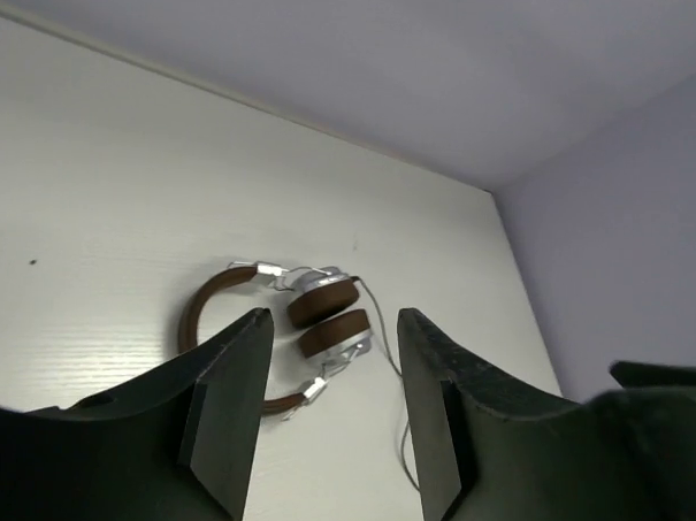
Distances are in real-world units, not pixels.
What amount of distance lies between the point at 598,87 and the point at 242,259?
645mm

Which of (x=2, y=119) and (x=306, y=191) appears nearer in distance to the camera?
(x=2, y=119)

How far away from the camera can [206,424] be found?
0.09 meters

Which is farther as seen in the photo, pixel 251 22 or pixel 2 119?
pixel 251 22

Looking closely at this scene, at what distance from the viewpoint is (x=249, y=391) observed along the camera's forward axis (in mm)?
118

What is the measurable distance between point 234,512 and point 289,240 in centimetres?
45.1

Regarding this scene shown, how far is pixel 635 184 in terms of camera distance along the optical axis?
31.10 inches

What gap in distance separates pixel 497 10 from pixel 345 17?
193 millimetres

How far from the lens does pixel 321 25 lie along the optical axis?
1.739 ft

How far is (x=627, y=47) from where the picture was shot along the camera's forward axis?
2.161 feet

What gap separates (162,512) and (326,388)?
1.320 ft

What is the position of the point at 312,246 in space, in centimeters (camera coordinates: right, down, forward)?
(-4.5, -1.7, 56.7)

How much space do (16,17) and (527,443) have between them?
1.907 ft

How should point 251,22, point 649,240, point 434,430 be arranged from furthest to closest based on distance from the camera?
point 649,240, point 251,22, point 434,430

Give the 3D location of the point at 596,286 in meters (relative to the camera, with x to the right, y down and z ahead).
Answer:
(0.457, 0.049, 0.819)

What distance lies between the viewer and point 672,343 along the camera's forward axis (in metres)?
0.72

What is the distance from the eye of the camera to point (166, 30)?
49.6cm

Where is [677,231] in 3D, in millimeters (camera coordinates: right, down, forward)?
(543, -47, 733)

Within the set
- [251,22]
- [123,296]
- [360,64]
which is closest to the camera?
[123,296]

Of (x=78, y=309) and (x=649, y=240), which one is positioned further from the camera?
(x=649, y=240)

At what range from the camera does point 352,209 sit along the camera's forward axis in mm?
648

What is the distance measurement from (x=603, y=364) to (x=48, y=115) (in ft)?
2.90

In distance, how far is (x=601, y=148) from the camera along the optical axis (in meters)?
0.84
